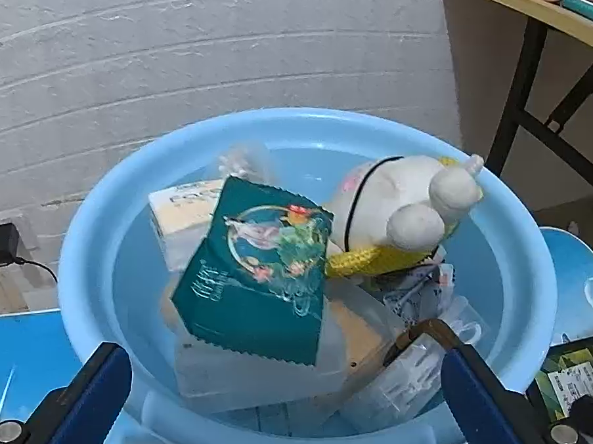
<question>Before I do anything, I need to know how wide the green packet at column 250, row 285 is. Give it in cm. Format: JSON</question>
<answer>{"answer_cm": 4.9}</answer>
